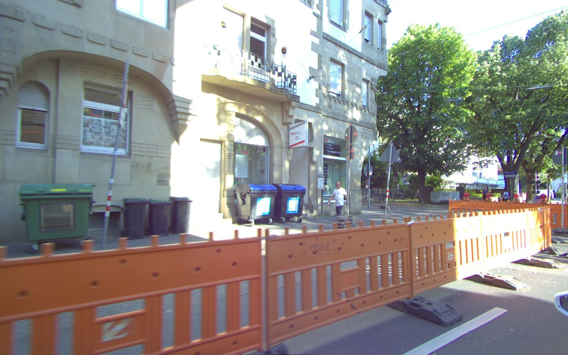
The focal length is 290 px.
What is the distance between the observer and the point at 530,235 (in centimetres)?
653

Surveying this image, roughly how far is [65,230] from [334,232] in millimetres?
7053

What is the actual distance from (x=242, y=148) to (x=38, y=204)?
7528 millimetres

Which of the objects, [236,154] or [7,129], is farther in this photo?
[236,154]

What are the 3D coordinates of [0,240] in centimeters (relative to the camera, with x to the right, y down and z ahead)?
(-662, 136, 675)

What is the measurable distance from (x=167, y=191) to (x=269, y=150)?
15.3 feet

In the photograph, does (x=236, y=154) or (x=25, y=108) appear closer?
(x=25, y=108)

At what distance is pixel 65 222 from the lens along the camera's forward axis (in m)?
6.39

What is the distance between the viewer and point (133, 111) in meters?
8.52

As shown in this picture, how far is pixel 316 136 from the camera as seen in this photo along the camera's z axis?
13700 mm

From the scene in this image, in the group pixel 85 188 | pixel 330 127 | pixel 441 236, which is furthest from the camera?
pixel 330 127

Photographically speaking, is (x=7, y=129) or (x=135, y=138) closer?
(x=7, y=129)

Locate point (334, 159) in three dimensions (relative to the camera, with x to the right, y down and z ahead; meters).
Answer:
(2.64, -1.08, 15.84)

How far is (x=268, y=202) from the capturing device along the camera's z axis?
10.5 meters

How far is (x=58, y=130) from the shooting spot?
7.38 metres

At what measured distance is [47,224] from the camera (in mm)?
6207

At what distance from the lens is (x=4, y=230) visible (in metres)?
6.78

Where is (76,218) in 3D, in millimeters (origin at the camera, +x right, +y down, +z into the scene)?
(-4658, 828, 6470)

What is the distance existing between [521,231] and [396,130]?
1970cm

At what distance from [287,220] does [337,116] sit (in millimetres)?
6318

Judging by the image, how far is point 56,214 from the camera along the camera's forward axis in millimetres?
6288

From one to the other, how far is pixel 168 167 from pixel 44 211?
3.48m

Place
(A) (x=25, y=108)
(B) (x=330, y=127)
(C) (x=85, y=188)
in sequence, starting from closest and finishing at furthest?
(C) (x=85, y=188) → (A) (x=25, y=108) → (B) (x=330, y=127)
